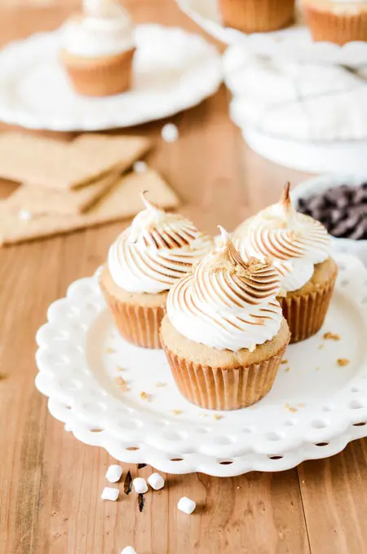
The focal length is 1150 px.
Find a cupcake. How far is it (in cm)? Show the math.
Position in the image: (224, 330)
Edge pixels: (218, 408), (227, 235)
Size in the image = √((227 − 218)² + (408 − 235)²) = 173 px
Actual size ≈ 9.2 cm
Distance from the camera = focal length × actual size ÷ size in the image = 1150 × 9.2 ÷ 173 = 61.2 cm
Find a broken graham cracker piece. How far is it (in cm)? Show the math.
Position in the image: (59, 197)
Edge pixels: (3, 204), (117, 181)
Size in the image = √((117 − 3)² + (204 − 181)²) = 116 px
Actual size ≈ 8.7 cm
Distance from the camera = focal length × actual size ÷ size in the image = 1150 × 8.7 ÷ 116 = 86.2 cm
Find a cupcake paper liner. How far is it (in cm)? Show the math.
Position in the image: (223, 382)
Edge pixels: (174, 379), (272, 382)
Size in the image = √((272 − 174)² + (382 − 379)²) = 98 px
Actual size ≈ 5.3 cm
Distance from the camera = focal length × actual size ÷ size in the image = 1150 × 5.3 ÷ 98 = 62.2 cm
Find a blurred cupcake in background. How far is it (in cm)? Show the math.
Position in the image: (294, 261)
Edge pixels: (269, 206), (320, 327)
Size in the image = √((320 − 269)² + (327 − 206)²) = 131 px
Actual size ≈ 7.5 cm
Distance from the camera = focal length × actual size ÷ size in the image = 1150 × 7.5 ÷ 131 = 65.8 cm
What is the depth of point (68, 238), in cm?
83.7
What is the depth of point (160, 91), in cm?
102.1
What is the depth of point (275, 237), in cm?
65.6
